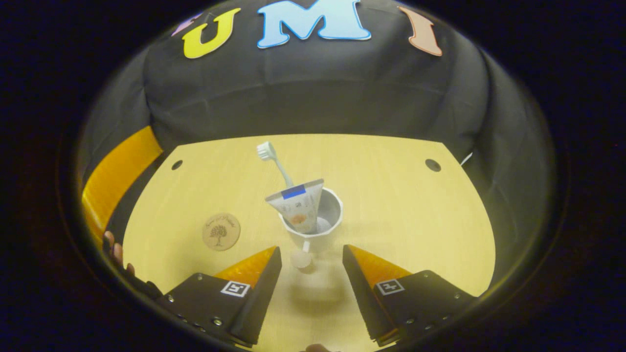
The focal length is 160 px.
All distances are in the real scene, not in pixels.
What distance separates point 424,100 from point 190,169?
793 millimetres

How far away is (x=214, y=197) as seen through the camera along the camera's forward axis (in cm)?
30.7

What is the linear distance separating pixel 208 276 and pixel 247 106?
22.35 inches

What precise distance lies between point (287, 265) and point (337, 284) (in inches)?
3.35

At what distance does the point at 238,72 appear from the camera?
35.7cm

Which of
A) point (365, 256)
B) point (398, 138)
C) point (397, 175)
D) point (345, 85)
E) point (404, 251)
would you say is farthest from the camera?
point (398, 138)

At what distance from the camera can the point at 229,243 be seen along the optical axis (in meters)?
0.232

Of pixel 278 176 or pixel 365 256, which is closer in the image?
pixel 365 256

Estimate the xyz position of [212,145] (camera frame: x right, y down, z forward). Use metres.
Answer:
(-0.366, -0.142, 0.472)

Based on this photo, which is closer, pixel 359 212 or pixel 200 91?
pixel 359 212

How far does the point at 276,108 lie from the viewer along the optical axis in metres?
0.462

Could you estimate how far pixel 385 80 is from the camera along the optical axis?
0.334 metres

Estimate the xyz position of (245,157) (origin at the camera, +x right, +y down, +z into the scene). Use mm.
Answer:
(-192, -72, 404)

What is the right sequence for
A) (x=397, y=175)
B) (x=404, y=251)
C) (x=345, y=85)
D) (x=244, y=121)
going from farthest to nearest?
(x=244, y=121), (x=345, y=85), (x=397, y=175), (x=404, y=251)

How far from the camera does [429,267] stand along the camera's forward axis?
0.572 ft

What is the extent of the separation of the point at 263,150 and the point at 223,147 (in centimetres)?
41.8

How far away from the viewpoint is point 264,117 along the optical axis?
49.1cm

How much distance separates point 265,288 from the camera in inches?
3.18

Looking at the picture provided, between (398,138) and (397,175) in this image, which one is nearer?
(397,175)

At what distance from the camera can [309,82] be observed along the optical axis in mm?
382

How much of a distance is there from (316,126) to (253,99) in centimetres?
24.9

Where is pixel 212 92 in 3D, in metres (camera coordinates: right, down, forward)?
(-0.385, -0.382, 0.412)

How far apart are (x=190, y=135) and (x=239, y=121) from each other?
1.107ft
